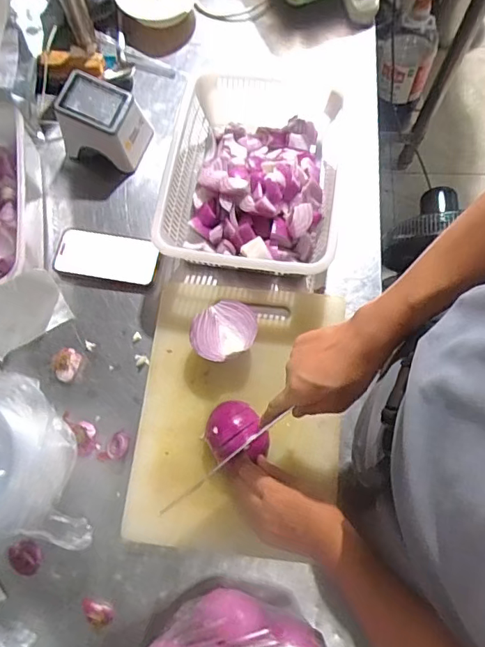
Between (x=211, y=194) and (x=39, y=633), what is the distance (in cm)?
63.9

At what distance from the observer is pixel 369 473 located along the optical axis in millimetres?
414

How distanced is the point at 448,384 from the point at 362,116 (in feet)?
2.29

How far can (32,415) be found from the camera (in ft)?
1.80

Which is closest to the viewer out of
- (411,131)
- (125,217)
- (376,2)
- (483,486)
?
(483,486)

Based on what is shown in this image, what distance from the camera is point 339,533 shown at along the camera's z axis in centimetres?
50.9

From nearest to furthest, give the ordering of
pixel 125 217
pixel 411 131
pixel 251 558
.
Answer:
pixel 251 558 < pixel 125 217 < pixel 411 131

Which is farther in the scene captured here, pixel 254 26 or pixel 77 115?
pixel 254 26

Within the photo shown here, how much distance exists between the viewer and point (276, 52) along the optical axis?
86.5 centimetres

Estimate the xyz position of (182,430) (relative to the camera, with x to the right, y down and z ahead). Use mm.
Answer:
(-82, 148, 654)

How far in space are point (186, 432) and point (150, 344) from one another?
140mm

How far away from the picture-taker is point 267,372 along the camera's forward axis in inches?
26.62

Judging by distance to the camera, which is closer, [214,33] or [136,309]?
[136,309]

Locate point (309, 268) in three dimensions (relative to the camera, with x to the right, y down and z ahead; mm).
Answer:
(90, -74, 634)

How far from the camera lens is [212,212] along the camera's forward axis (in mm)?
722

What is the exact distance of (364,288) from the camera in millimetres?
724

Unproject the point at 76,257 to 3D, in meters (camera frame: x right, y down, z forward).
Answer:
(-0.254, -0.101, 0.724)

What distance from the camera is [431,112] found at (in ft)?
4.98

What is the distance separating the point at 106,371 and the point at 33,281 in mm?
161

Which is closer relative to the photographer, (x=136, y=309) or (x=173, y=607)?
(x=173, y=607)

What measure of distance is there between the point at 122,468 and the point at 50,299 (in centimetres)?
26.3

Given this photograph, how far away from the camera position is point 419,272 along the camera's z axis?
1.507 ft

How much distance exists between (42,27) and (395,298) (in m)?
0.71
